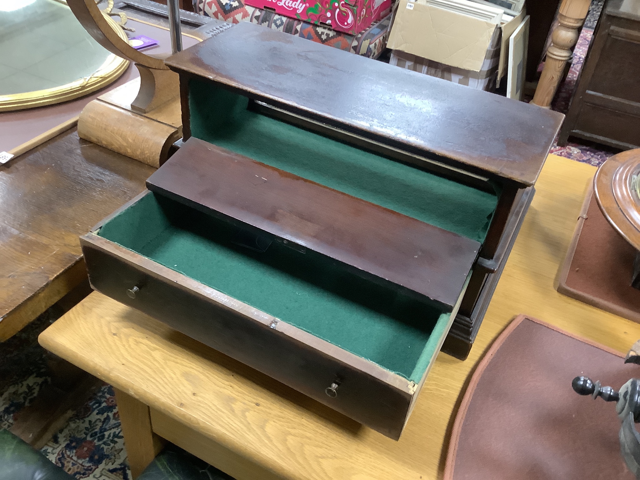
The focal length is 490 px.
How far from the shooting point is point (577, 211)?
1023mm

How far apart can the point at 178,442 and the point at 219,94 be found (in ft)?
1.93

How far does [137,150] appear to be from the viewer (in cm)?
99

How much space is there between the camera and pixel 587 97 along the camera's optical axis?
1812 millimetres

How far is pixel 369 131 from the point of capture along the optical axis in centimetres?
64

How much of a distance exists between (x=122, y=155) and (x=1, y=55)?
0.60m

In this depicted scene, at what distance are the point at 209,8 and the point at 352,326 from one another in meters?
1.99

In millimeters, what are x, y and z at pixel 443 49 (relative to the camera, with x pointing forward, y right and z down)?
(1945, 493, -760)

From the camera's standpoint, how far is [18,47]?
1345mm

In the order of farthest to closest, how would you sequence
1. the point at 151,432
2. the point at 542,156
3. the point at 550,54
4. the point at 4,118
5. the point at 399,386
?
the point at 550,54, the point at 4,118, the point at 151,432, the point at 542,156, the point at 399,386

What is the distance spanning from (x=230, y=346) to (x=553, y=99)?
2104mm

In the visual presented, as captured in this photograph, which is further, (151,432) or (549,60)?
(549,60)

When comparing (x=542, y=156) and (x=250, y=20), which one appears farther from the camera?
(x=250, y=20)

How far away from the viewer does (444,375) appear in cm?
73

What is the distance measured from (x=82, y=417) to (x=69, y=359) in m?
0.57

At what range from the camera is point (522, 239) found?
37.9 inches

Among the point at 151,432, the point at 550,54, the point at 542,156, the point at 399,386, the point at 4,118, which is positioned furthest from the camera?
the point at 550,54

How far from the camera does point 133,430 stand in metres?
0.84

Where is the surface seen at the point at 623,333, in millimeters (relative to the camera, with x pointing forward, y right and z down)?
(798, 496, 153)

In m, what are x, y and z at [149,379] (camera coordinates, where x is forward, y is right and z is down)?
(0.69, -0.24, 0.20)

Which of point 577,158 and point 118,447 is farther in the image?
point 577,158

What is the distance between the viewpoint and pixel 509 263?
912 millimetres

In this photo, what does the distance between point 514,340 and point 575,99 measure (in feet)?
4.70
